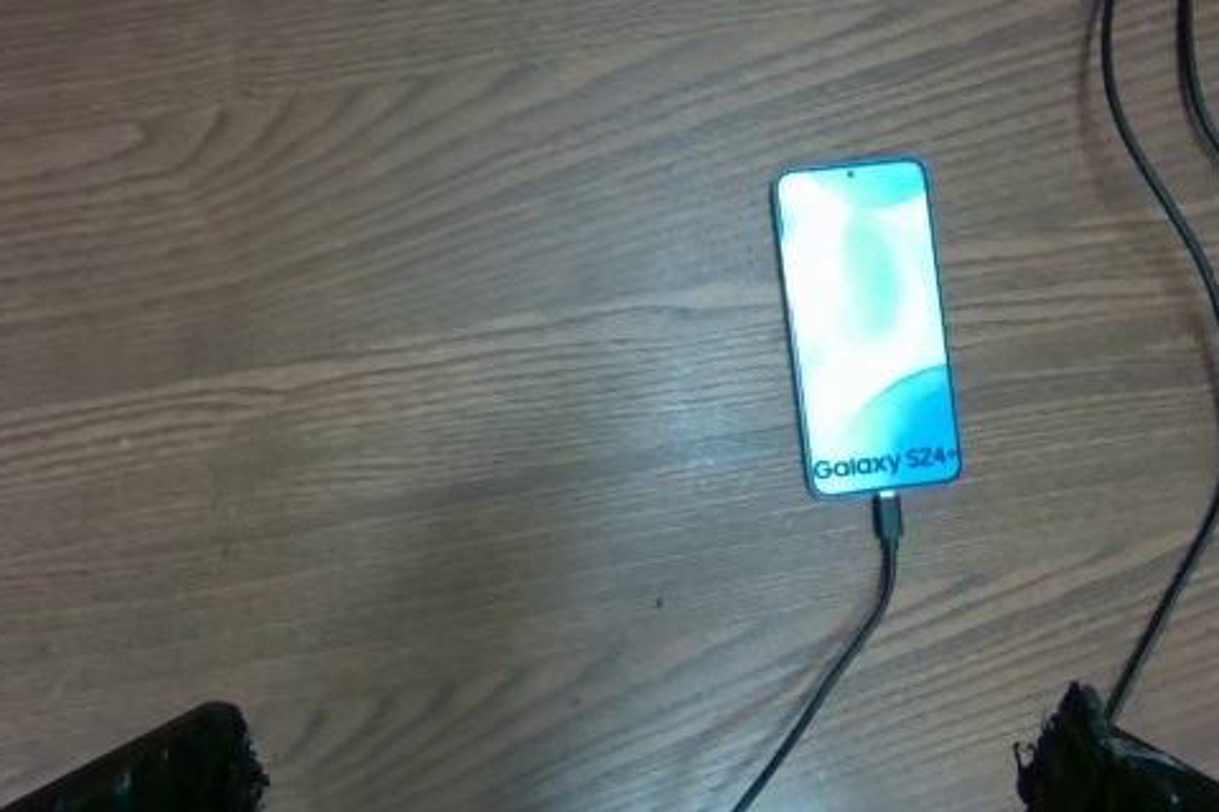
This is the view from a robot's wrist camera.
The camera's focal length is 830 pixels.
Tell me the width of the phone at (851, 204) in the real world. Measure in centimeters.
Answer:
7.6
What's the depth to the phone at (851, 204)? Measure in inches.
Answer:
15.6
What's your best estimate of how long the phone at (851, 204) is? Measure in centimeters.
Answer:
15.8
